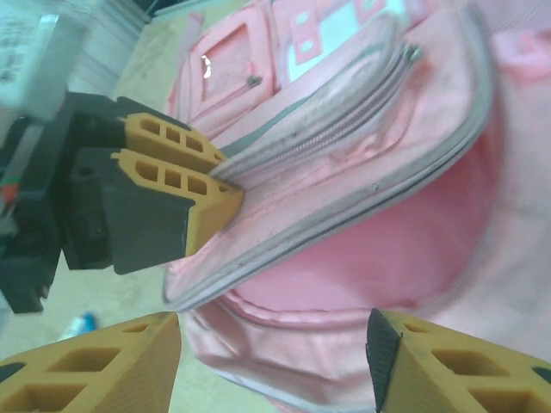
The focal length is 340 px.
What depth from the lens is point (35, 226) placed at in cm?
12.4

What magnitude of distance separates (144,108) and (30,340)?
541mm

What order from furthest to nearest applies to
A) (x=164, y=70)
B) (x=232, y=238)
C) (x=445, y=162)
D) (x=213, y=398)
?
(x=164, y=70) → (x=213, y=398) → (x=232, y=238) → (x=445, y=162)

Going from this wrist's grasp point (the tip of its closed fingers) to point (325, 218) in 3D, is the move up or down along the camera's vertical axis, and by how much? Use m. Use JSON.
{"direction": "up", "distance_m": 0.027}

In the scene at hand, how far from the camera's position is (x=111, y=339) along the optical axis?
0.241 ft

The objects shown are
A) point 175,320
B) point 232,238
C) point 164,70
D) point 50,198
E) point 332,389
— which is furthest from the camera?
point 164,70

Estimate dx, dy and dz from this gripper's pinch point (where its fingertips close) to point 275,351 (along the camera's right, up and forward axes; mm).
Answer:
(1, -71, 146)

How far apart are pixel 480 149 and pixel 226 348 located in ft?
0.722

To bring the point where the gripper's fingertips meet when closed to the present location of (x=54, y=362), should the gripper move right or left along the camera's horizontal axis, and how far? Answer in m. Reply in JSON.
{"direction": "left", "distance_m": 0.043}

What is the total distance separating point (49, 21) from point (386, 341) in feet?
0.414

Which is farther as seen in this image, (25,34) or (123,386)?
(25,34)

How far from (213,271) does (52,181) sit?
80mm

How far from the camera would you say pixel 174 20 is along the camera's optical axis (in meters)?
0.643

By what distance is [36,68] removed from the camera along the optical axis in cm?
10.3

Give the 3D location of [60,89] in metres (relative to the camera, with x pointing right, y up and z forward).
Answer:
(-0.074, 0.040, 0.116)

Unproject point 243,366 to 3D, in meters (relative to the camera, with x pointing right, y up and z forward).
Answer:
(-0.022, -0.115, 0.240)

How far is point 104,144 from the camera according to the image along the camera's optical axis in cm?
15.9

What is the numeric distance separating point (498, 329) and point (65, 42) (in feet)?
0.746

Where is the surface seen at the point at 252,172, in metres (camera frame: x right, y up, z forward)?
(-0.011, 0.017, 0.177)

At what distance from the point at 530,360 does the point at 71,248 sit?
165mm

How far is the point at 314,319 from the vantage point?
23.4 cm

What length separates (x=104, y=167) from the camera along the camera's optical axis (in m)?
0.137

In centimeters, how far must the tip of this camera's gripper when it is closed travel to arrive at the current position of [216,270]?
8.0

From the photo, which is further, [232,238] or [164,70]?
[164,70]

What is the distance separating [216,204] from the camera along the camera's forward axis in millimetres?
159

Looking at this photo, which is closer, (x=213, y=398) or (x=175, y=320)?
(x=175, y=320)

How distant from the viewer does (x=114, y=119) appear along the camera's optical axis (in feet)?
0.520
